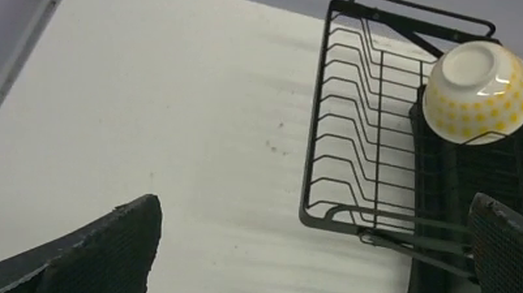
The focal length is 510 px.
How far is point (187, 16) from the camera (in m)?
0.70
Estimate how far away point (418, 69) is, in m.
0.76
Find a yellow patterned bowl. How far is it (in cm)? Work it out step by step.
Pixel: (480, 95)
Opposite edges: (479, 42), (479, 143)
Size in pixels = 143 - 42 = 101 px
True size ≈ 10.2 cm
Distance = focal length · true size / size in pixels = 510 · 10.2 / 101 = 51.5 cm
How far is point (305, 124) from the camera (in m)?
0.65
